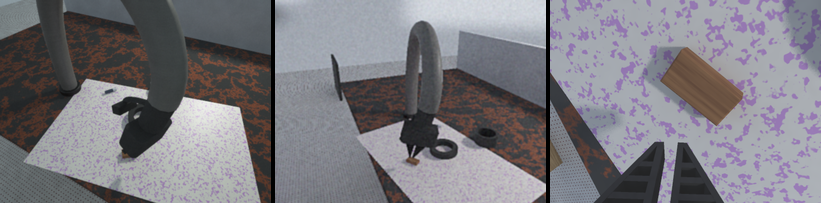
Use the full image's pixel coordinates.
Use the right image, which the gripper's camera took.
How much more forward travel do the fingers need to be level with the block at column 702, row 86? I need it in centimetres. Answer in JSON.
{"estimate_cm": 3.3}
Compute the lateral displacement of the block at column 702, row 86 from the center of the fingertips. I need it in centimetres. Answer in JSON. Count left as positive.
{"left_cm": -1.7}
